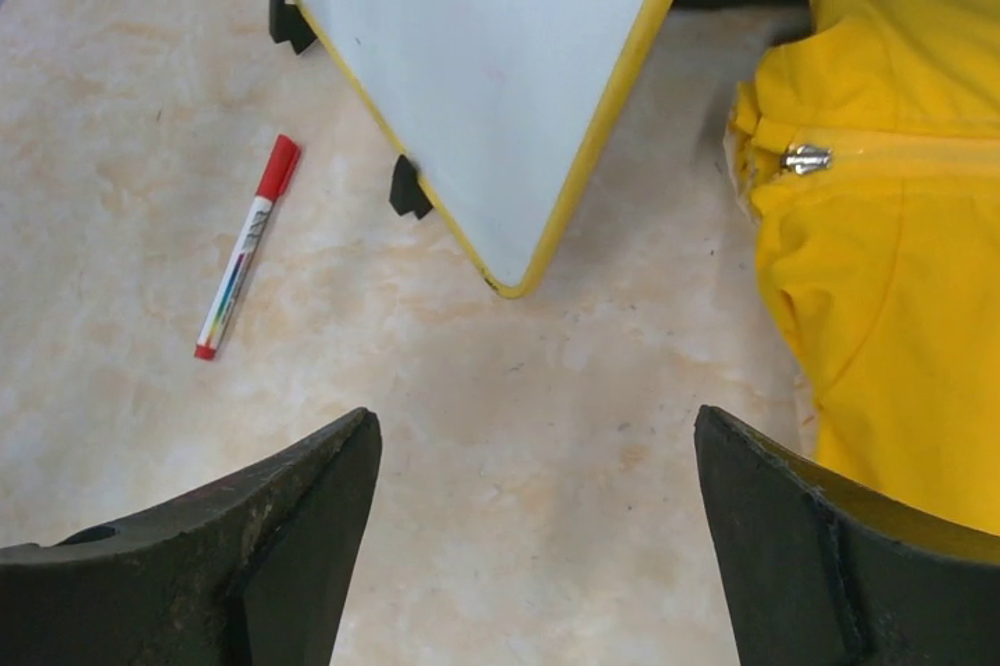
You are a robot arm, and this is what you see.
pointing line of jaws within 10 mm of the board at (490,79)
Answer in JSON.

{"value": false}

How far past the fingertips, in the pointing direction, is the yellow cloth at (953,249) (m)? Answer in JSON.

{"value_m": 0.073}

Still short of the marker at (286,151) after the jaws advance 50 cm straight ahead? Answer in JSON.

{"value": false}

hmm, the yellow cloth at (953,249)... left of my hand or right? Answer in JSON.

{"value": "right"}

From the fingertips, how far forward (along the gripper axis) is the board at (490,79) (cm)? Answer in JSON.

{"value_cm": 14.9}

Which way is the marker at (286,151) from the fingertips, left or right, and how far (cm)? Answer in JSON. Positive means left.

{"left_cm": 15.7}

